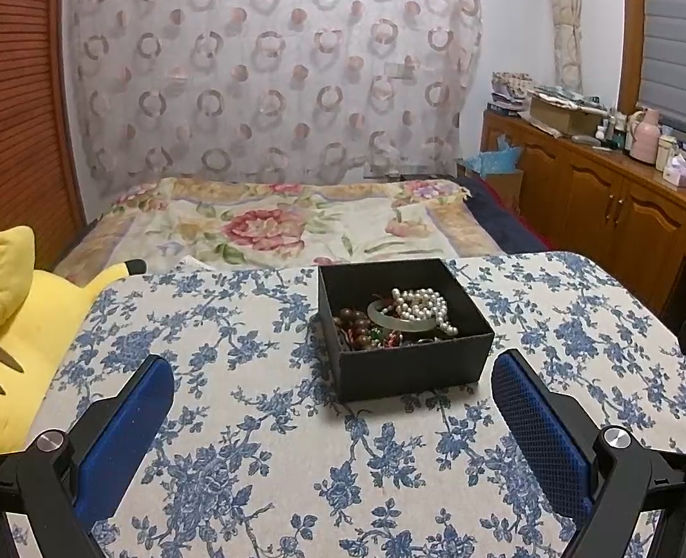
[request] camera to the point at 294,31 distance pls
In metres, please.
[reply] It's 1.8 metres away.
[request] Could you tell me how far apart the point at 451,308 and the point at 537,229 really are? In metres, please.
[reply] That's roughly 1.8 metres.
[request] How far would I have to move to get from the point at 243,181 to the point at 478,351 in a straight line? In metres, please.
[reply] approx 2.1 metres
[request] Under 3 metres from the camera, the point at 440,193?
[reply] yes
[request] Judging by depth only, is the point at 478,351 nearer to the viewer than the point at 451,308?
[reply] yes
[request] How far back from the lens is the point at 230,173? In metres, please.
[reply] Maybe 2.1 metres.
